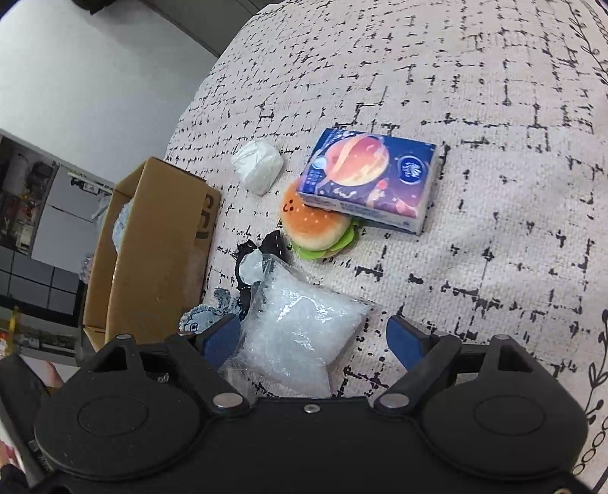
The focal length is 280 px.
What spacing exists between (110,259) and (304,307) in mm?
313

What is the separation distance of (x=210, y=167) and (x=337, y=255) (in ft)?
0.806

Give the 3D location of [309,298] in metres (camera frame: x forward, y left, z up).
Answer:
(0.156, 0.002, -0.027)

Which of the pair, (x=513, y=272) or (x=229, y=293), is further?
(x=229, y=293)

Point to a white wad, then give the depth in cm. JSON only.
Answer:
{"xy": [258, 165], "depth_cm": 23.5}

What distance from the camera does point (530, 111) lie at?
0.396 feet

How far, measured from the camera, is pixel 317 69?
26.7 centimetres

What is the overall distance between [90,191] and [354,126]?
1.722 metres

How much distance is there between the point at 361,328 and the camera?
16.1 cm

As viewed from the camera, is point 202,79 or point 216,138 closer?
point 216,138

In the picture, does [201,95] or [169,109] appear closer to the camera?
[201,95]

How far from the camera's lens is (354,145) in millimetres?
156

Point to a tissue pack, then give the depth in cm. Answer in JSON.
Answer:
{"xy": [370, 176], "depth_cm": 14.4}

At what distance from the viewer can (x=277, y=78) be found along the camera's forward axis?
310mm

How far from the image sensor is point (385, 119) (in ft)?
0.626

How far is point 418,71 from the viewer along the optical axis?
0.185 metres

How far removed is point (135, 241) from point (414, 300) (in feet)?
0.748

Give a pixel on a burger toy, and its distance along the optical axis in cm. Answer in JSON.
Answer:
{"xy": [315, 224], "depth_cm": 17.2}

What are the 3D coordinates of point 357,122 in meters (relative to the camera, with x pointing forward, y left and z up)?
(0.206, -0.036, 0.100)

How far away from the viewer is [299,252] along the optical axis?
18.5 centimetres

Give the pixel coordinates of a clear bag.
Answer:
(300, 334)
